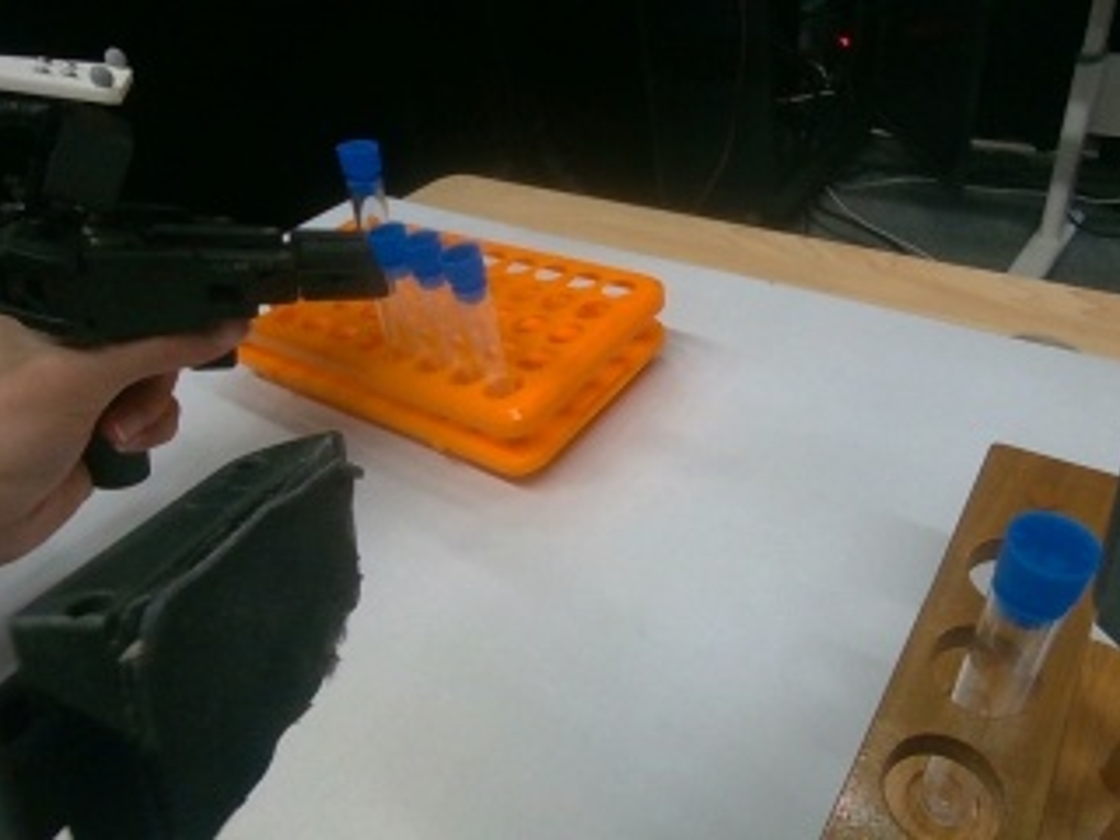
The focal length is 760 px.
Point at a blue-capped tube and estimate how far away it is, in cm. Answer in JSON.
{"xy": [481, 341], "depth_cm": 31.2}
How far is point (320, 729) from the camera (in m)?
0.27
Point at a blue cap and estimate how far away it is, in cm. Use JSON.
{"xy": [1051, 547], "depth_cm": 14.0}
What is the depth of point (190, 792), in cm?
6.2
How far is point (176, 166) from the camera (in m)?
1.09
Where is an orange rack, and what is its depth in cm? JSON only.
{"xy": [579, 306], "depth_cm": 38.0}
